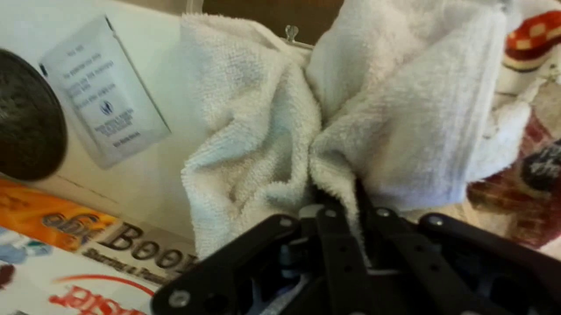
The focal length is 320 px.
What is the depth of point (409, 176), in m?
0.13
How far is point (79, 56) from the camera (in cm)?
19.9
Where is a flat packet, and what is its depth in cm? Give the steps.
Position in the image: (107, 96)
Opposite edges: (70, 36), (135, 153)
Size in pixels = √((135 - 70)² + (153 - 36)²) = 134 px
Real size ≈ 8.0 cm
Distance from the camera = focal length · real size / size in pixels = 320 · 8.0 / 134 = 19.1 cm
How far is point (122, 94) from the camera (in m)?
0.20
